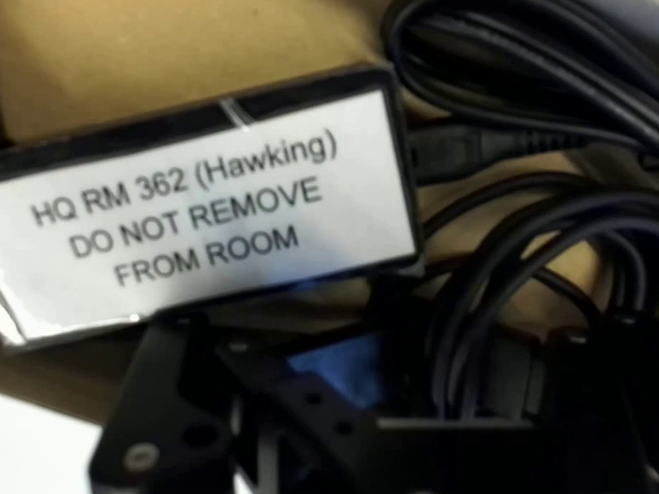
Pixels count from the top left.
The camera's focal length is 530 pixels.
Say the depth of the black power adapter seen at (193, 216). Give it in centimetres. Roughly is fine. 12cm
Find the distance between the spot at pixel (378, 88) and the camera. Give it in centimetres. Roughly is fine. 12cm
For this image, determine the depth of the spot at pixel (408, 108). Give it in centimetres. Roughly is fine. 15cm
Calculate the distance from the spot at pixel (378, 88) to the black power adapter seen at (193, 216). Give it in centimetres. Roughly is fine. 5cm
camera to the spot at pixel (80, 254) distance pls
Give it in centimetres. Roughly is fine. 12cm
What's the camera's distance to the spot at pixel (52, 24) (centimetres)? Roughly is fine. 14cm
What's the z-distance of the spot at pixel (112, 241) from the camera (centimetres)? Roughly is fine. 12cm
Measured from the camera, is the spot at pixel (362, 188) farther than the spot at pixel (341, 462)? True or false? True
